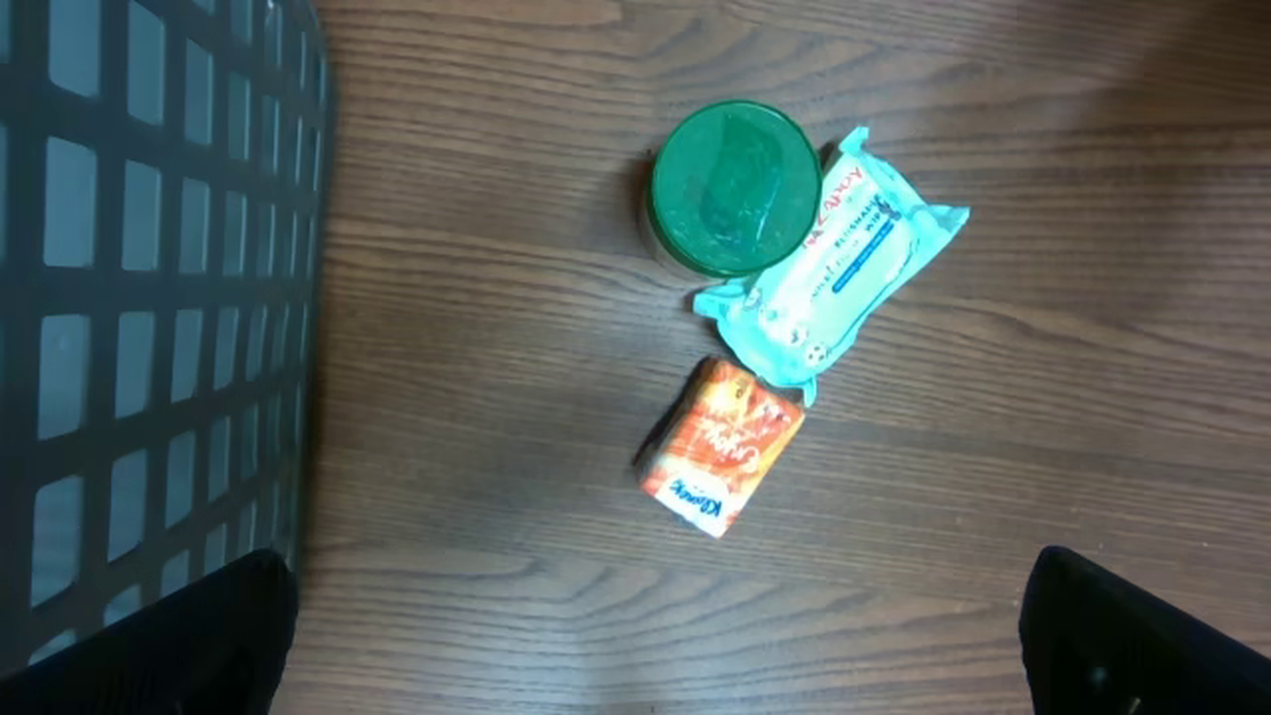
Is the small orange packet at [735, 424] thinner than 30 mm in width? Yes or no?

no

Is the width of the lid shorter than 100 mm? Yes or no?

yes

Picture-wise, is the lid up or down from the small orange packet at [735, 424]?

up

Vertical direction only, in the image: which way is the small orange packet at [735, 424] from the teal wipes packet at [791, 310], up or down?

down

